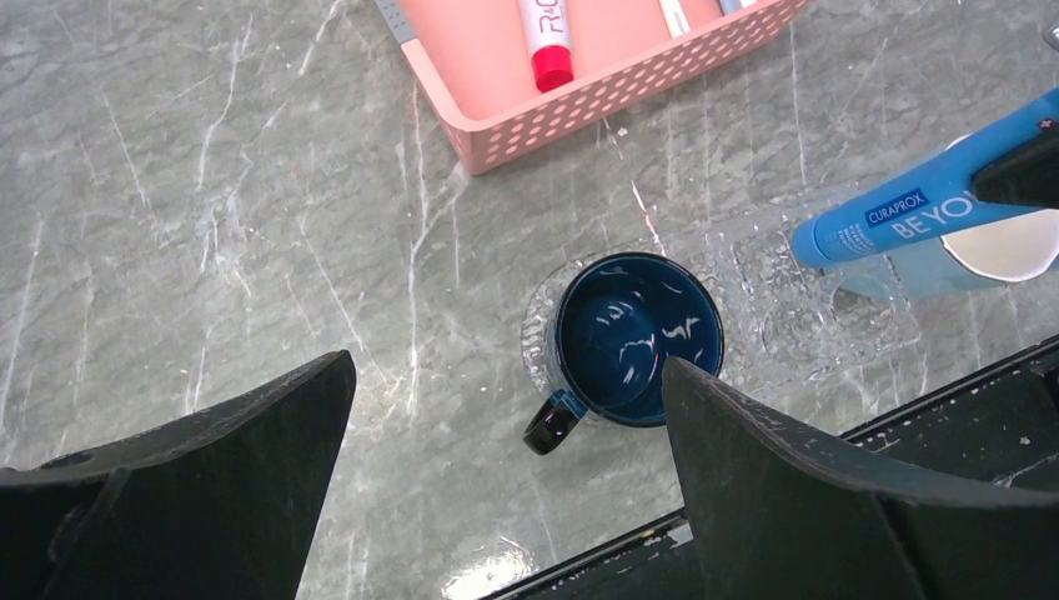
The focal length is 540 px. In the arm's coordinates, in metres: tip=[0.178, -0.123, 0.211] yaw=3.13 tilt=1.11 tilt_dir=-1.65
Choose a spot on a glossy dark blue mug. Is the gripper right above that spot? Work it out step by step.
Glossy dark blue mug: pixel (637, 318)
Going straight down, the gripper lands at: (473, 399)
Error right in the image ≈ 0.101 m
Error up in the image ≈ 0.051 m
Image right, in the arm's axes = (cos(yaw), sin(yaw)) = (cos(3.13), sin(3.13)) = (-1.000, 0.012)
Image up, in the arm's axes = (-sin(yaw), cos(yaw)) = (-0.012, -1.000)
Move = error right * image right + error up * image up = 0.101 * (-1.000, 0.012) + 0.051 * (-0.012, -1.000) = (-0.102, -0.050) m
New position = tip + move = (0.178, -0.123) + (-0.102, -0.050) = (0.076, -0.173) m
Distance to move = sqrt((-0.102)^2 + (-0.050)^2) = 0.114 m
Lined up (within 0.02 m)? 0.114 >= 0.02, so no
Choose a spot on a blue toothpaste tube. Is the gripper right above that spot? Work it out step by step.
Blue toothpaste tube: pixel (921, 206)
Going straight down, the gripper lands at: (473, 399)
Error right in the image ≈ 0.177 m
Error up in the image ≈ 0.074 m
Image right, in the arm's axes = (cos(yaw), sin(yaw)) = (cos(3.13), sin(3.13)) = (-1.000, 0.012)
Image up, in the arm's axes = (-sin(yaw), cos(yaw)) = (-0.012, -1.000)
Move = error right * image right + error up * image up = 0.177 * (-1.000, 0.012) + 0.074 * (-0.012, -1.000) = (-0.178, -0.072) m
New position = tip + move = (0.178, -0.123) + (-0.178, -0.072) = (0.000, -0.195) m
Distance to move = sqrt((-0.178)^2 + (-0.072)^2) = 0.192 m
Lined up (within 0.02 m)? 0.192 >= 0.02, so no
